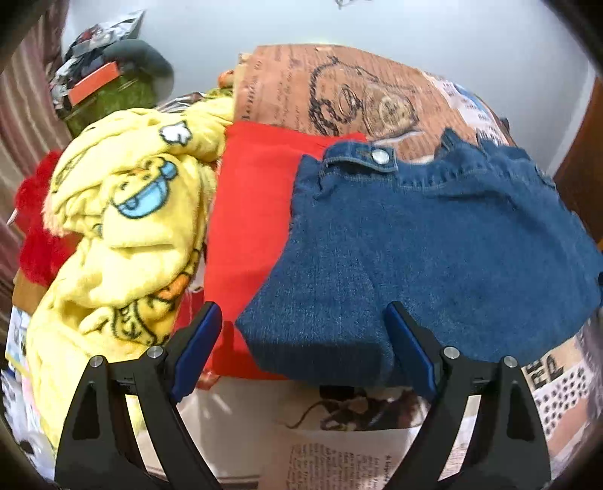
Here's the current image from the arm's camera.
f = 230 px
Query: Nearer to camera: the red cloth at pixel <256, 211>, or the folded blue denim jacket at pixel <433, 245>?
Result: The folded blue denim jacket sits closer.
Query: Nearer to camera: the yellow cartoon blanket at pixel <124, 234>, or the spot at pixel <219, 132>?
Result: The yellow cartoon blanket at pixel <124, 234> sits closer.
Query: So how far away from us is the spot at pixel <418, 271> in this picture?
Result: Estimated at 12.9 centimeters.
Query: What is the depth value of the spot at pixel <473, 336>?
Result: Roughly 9.6 centimeters.
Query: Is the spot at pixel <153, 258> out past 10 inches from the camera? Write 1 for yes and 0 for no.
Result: 0
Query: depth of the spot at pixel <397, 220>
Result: About 15.8 centimeters from the camera.
